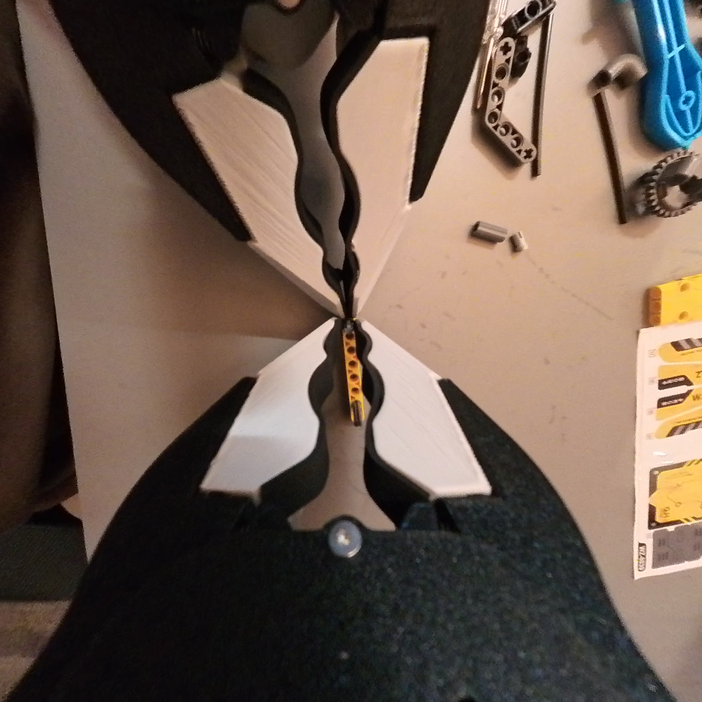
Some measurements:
Query: Looking at this photo, what's the depth of pixel (289, 657)? I need it in inches. Format: JSON
Result: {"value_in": 1.6}
Query: How far do you reckon pixel (620, 348) is from pixel (665, 103)? I need it in inches. Format: JSON
Result: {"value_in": 4.8}
Query: the depth at pixel (620, 348)? I need it in inches. Format: JSON
Result: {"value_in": 7.0}
Query: So how far away from us is pixel (665, 103) in this picture? I need it in inches. Format: JSON
Result: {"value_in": 5.4}
Query: Distance of pixel (410, 2) from the lens? I need it in inches. Format: JSON
Result: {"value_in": 2.6}
Query: what depth is pixel (609, 254) at
I need it in inches. Format: JSON
Result: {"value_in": 6.5}
